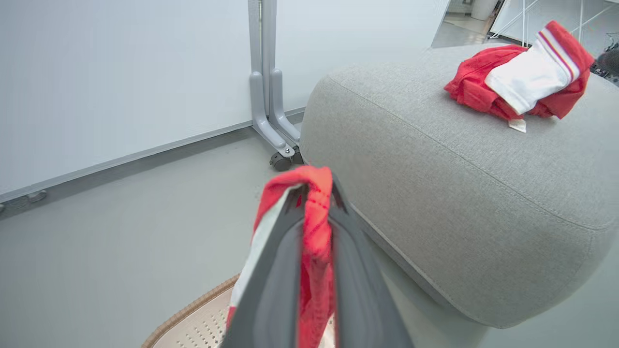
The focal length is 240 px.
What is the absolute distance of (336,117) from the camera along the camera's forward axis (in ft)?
1.546

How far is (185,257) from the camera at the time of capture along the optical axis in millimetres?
500

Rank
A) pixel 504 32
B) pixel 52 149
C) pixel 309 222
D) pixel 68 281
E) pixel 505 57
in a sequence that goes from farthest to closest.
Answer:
pixel 504 32, pixel 52 149, pixel 68 281, pixel 505 57, pixel 309 222

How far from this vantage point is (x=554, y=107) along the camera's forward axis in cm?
35.6

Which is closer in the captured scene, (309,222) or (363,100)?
(309,222)

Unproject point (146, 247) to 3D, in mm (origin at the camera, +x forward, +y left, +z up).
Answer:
(503, 355, -176)

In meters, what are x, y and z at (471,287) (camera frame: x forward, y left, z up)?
(0.346, -0.242, -0.182)

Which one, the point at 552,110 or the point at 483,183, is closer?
the point at 483,183

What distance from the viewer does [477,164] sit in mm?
322

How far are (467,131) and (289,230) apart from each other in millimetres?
373

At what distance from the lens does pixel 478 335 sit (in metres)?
0.452

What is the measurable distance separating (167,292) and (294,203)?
1.662 ft

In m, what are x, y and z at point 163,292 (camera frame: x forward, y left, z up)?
(0.445, 0.283, -0.243)

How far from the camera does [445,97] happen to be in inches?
16.00

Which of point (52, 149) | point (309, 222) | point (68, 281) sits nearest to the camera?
point (309, 222)

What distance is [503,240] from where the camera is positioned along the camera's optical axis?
0.982 feet

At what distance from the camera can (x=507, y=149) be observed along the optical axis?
0.324 metres

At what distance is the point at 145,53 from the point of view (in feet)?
1.628

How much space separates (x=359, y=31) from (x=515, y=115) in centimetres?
65.7

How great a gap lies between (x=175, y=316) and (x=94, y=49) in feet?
1.663

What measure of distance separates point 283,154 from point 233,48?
0.311 m

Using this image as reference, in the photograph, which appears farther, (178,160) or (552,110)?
(178,160)

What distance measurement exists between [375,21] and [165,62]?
722mm
